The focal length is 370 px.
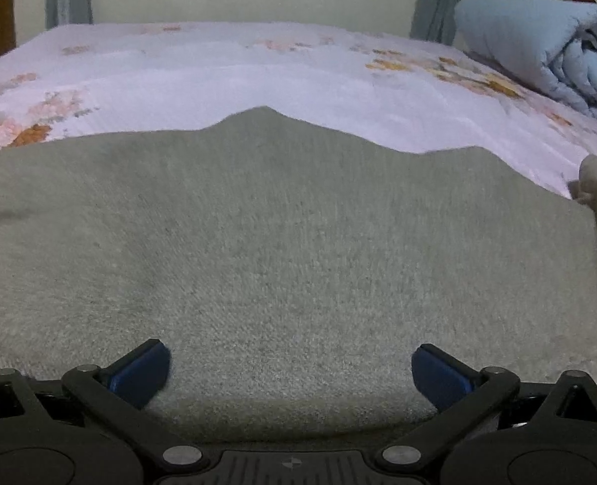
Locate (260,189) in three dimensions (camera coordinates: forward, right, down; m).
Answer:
(0.216, -0.022, -0.031)

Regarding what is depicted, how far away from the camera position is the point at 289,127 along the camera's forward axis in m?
0.273

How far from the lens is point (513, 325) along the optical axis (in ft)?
0.535

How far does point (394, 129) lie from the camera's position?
35.5cm

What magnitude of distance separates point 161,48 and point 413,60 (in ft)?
1.776

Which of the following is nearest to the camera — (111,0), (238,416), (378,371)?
(238,416)

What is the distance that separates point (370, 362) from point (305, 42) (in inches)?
29.23

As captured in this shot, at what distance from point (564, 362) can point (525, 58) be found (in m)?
0.983

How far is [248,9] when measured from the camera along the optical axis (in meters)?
1.423

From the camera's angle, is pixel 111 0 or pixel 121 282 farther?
pixel 111 0

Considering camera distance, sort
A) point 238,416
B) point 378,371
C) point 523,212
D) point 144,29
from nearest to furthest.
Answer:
1. point 238,416
2. point 378,371
3. point 523,212
4. point 144,29

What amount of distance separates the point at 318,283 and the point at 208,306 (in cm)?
5.0

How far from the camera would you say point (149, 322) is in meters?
0.139

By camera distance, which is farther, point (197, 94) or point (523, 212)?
point (197, 94)

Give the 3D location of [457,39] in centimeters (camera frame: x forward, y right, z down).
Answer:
(153.2, 78.3, -100.9)

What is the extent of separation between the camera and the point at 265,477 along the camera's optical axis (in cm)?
5.4

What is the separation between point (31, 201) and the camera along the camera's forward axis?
0.184m

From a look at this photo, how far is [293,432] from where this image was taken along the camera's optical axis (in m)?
0.113

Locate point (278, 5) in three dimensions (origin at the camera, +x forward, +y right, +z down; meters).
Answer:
(1.436, -0.086, -1.069)

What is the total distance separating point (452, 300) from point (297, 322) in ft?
0.261

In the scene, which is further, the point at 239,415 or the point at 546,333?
the point at 546,333

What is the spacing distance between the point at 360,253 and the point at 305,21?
166.0 cm

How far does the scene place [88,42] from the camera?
72.3 centimetres
